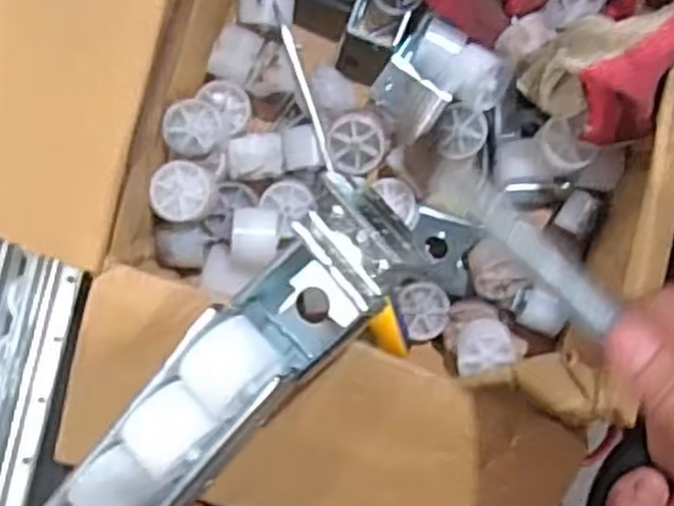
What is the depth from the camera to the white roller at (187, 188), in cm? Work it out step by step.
Edges: (148, 191), (218, 191)
Physical size across the line of sight ≈ 4.1 cm
Size in the image = 218 - 148 = 70 px
Focal length ≈ 770 px
Distance from the camera = focal length × physical size / size in the image = 770 × 4.1 / 70 = 45.1 cm
